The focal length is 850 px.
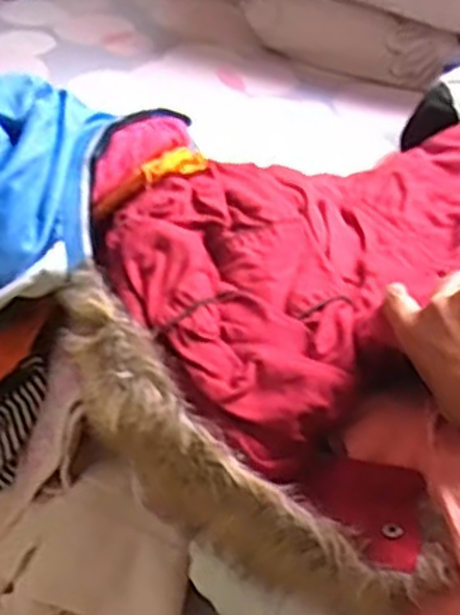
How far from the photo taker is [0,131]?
26.21 inches

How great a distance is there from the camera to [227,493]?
547 millimetres

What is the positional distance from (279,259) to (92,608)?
299 millimetres

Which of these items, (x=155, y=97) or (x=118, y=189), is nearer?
(x=118, y=189)

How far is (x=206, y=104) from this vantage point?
47.69 inches

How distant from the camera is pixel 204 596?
0.60 metres

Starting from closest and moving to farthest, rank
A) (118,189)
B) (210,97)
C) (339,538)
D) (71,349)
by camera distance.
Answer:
(339,538), (71,349), (118,189), (210,97)

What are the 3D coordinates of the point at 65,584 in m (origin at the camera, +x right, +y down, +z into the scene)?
(-0.123, 0.209, 0.640)

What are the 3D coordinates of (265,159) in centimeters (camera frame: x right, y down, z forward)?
(4.8, -19.9, 115.4)

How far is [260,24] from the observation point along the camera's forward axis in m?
1.25

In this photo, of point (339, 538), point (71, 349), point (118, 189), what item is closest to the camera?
point (339, 538)

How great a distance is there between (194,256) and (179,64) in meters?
0.70

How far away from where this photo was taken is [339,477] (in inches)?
22.30

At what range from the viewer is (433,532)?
52.3 cm

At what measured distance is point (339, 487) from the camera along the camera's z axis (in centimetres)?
56.3

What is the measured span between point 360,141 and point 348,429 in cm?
63.6

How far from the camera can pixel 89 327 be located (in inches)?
23.83

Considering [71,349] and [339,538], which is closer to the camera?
[339,538]

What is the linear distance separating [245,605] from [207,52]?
0.89 metres

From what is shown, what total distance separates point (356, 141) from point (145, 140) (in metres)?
0.52

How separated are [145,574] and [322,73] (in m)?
0.83

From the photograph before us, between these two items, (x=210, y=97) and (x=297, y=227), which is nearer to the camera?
(x=297, y=227)

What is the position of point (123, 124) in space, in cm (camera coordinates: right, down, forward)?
(-8.6, -14.9, 71.0)
